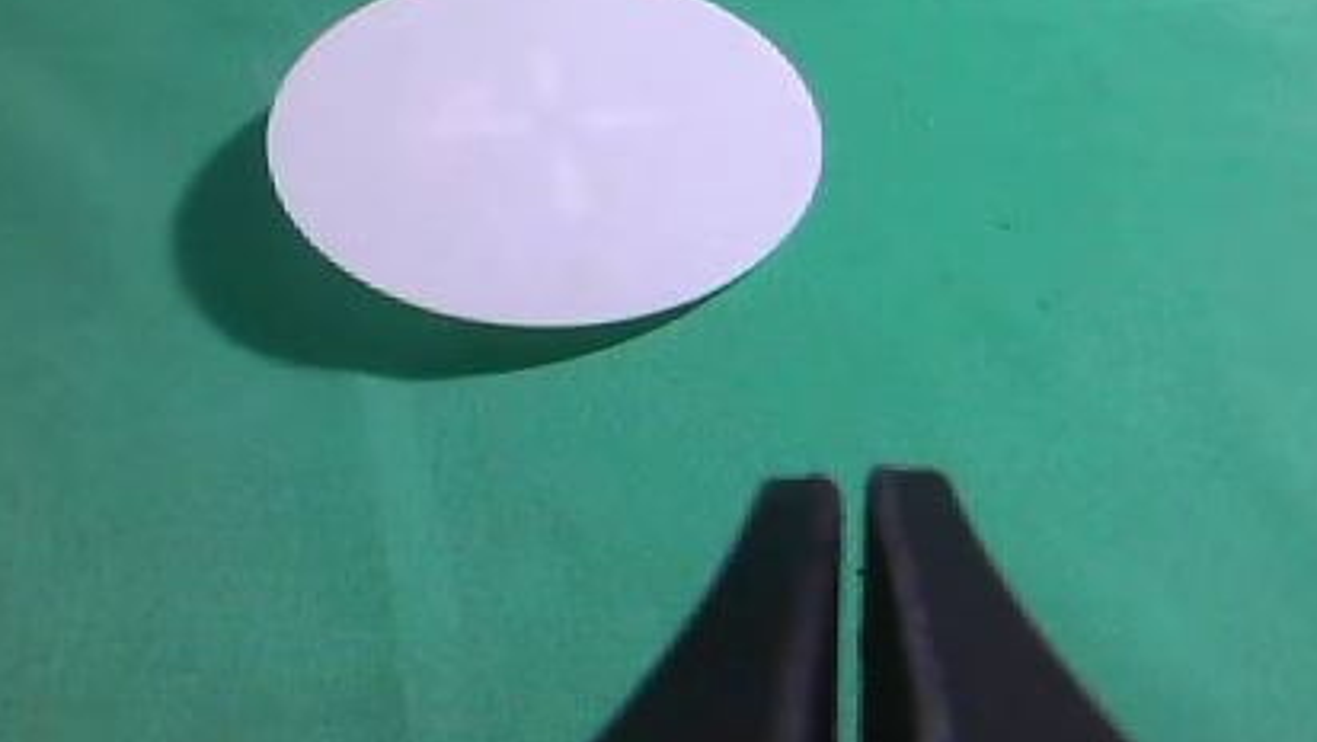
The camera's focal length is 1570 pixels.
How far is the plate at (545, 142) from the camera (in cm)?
33.8
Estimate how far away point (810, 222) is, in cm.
33.7
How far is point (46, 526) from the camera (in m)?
0.280
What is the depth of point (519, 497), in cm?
28.2
